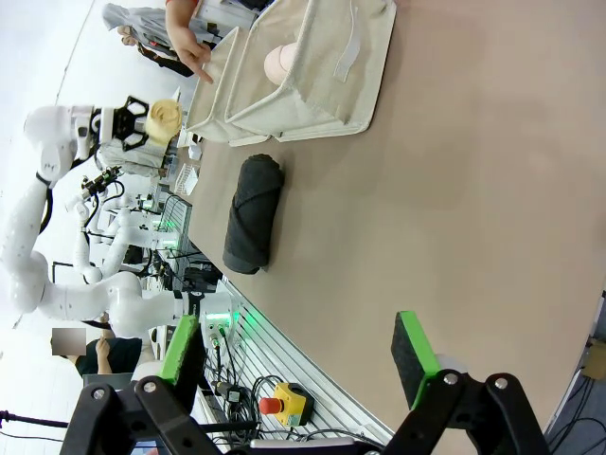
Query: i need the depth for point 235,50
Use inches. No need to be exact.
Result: 24
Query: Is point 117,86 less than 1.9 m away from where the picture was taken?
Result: No.
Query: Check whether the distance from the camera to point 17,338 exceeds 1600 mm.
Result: Yes.
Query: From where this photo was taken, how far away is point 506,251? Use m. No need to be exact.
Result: 0.26
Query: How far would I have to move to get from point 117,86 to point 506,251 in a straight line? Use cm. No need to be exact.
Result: 527
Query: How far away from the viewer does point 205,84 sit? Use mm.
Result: 846
